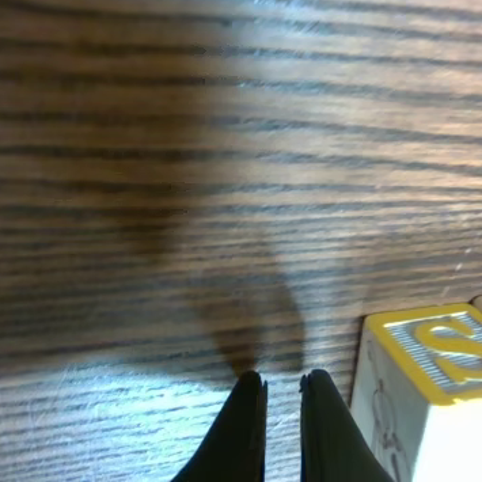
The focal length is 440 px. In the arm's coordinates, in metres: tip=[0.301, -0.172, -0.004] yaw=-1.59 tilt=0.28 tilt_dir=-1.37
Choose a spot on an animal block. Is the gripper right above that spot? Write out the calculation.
Animal block: pixel (458, 393)
Going straight down, the gripper lands at: (267, 375)
Error right in the image: about 0.029 m
Error up in the image: about 0.013 m (measured parallel to the ground, though from here the point appears below the landing spot)
Image right, in the arm's axes = (cos(yaw), sin(yaw)) = (cos(-1.59), sin(-1.59)) = (-0.019, -1.000)
Image up, in the arm's axes = (-sin(yaw), cos(yaw)) = (1.000, -0.019)
Move = error right * image right + error up * image up = 0.029 * (-0.019, -1.000) + 0.013 * (1.000, -0.019) = (0.012, -0.029) m
Target = tip + move = (0.301, -0.172) + (0.012, -0.029) = (0.313, -0.201) m
Distance to move = sqrt(0.012^2 + (-0.029)^2) = 0.031 m
Lined up (within 0.02 m)? 0.031 >= 0.02, so no
